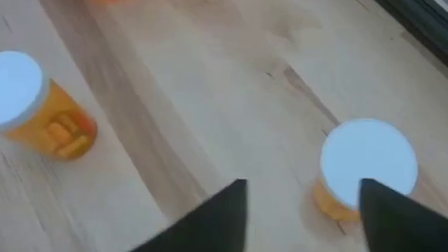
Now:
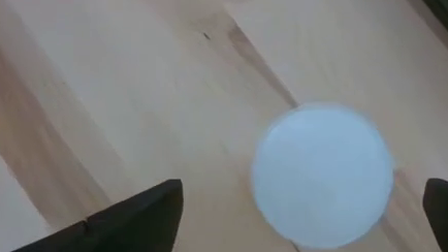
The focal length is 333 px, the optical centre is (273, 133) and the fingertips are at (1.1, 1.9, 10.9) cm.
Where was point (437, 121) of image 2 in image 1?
[447, 132]
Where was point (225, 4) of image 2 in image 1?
[281, 53]
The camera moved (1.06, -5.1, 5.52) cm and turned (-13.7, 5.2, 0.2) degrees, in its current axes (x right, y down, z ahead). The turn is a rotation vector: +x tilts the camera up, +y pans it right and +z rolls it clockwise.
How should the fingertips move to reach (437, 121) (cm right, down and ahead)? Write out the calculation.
Match in image 1: (447, 132)
Lens distortion: small
Without the rotation = (447, 132) rotated by (13.7, -5.2, -0.2) degrees = (414, 52)
Shift in y = 52 - 121 = -69 px
Pixels from centre = 52 - 133 = -81 px
Depth = (focal length × move down - pixels from centre × move ahead) / shift = (333 × (-5.1) - (-81) × 5.52) / (-69) = (-1698.3 - (-447.12)) / (-69) = -1251.18 / (-69) = 18.1 cm
Right of the camera = (x - centre x) × depth / focal length = (437 - 273) × 18.1 / 333 = 8.9 cm
Down from the camera = (y - centre y) × depth / focal length = (121 - 133) × 18.1 / 333 = -0.7 cm
Offset = (right, down, depth) - fingertips = (8.9, -0.7, 18.1) - (1.1, 1.9, 10.9) = (7.8, -2.6, 7.2) cm
Would the fingertips close on that exact spot? no
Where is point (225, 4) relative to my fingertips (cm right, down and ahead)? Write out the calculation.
Match in image 1: (281, 53)
Lens distortion: small
Without the rotation = (281, 53) rotated by (13.7, -5.2, -0.2) degrees = (249, -39)
Shift in y = -39 - 4 = -43 px
Pixels from centre = -39 - 133 = -172 px
Depth = (focal length × move down - pixels from centre × move ahead) / shift = (333 × (-5.1) - (-172) × 5.52) / (-43) = (-1698.3 - (-949.44)) / (-43) = -748.86 / (-43) = 17.4 cm
Right of the camera = (x - centre x) × depth / focal length = (225 - 273) × 17.4 / 333 = -2.5 cm
Down from the camera = (y - centre y) × depth / focal length = (4 - 133) × 17.4 / 333 = -6.7 cm
Offset = (right, down, depth) - fingertips = (-2.5, -6.7, 17.4) - (1.1, 1.9, 10.9) = (-3.6, -8.6, 6.5) cm
Would the fingertips close on that exact spot? no
